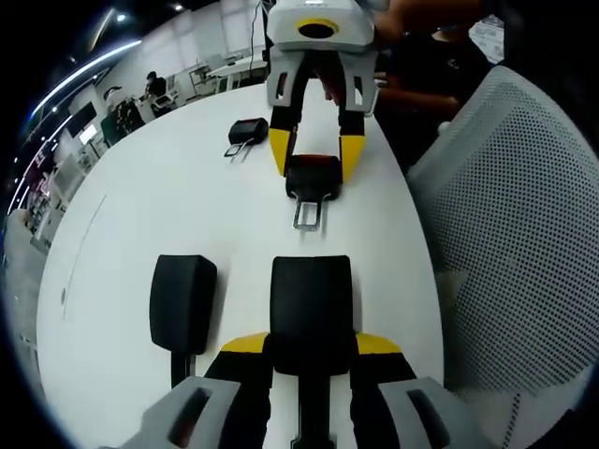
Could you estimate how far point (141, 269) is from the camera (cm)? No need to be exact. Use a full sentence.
The distance between the lens and point (141, 269) is 16 cm.
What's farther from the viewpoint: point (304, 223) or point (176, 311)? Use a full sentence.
Given point (304, 223) and point (176, 311), the farther one from the lens is point (304, 223).
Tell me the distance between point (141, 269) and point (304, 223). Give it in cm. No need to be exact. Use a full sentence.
From point (141, 269) to point (304, 223) it is 19 cm.
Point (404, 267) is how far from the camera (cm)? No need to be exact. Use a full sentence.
The camera is separated from point (404, 267) by 14 cm.
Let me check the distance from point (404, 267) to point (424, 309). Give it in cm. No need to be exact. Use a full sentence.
A string stretched from point (404, 267) to point (424, 309) would measure 4 cm.
